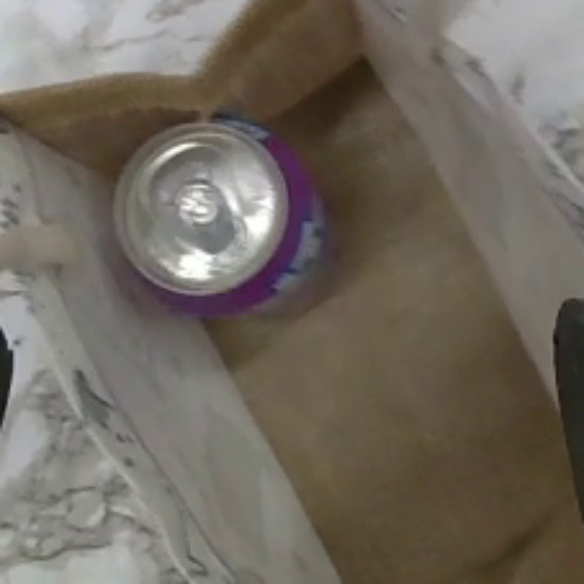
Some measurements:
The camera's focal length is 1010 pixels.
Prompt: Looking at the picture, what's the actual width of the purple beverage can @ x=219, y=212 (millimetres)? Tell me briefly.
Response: Looks like 66 mm.

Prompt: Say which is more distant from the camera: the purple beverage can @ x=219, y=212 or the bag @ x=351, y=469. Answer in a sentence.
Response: The bag is deeper.

